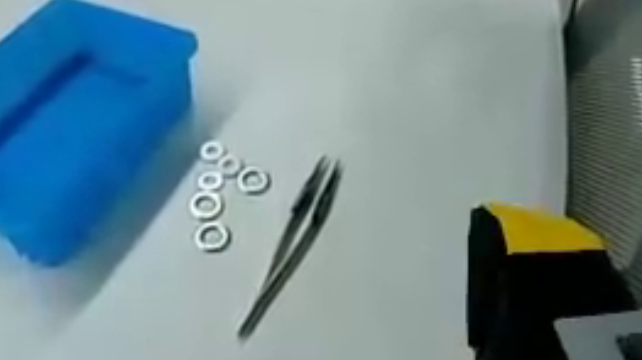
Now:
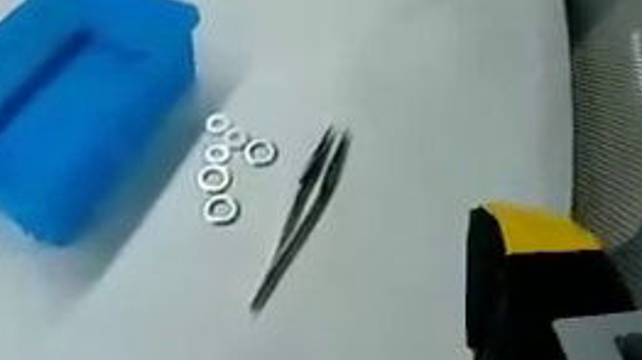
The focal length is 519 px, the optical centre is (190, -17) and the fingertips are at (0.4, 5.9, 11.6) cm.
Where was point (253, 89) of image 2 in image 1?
[248, 116]
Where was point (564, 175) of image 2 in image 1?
[558, 203]
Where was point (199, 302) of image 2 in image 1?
[190, 325]
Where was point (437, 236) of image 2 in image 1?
[431, 258]
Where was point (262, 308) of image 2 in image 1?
[251, 334]
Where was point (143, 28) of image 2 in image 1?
[141, 53]
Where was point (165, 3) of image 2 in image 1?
[164, 30]
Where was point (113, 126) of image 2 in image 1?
[110, 149]
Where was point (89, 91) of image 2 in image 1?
[86, 113]
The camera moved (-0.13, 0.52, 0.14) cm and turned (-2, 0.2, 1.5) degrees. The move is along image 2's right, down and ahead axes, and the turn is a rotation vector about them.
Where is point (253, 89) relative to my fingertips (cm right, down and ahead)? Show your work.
In image 1: (248, 116)
Lens distortion: small
Corrected for the turn = (248, 116) rotated by (2, -0.2, -1.5) degrees = (249, 95)
Parallax in y = 95 − 89 = 6 px, too small to triangulate
Estimated depth ≈ 33.3 cm
Right of the camera ≈ 4.1 cm
Down from the camera ≈ 7.0 cm
Offset = (right, down, depth) − fingertips = (4.1, 7.0, 33.3) − (0.4, 5.9, 11.6) = (3.7, 1.1, 21.7) cm
Would the fingertips close on that exact spot? no
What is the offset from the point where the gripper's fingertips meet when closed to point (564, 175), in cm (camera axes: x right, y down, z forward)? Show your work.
In image 1: (558, 203)
Lens distortion: too large to triangulate
Estimated depth ≈ 23.2 cm
Right of the camera ≈ 22.2 cm
Down from the camera ≈ 11.4 cm
Offset = (right, down, depth) − fingertips = (22.2, 11.4, 23.2) − (0.4, 5.9, 11.6) = (21.8, 5.5, 11.6) cm
Would the fingertips close on that exact spot? no
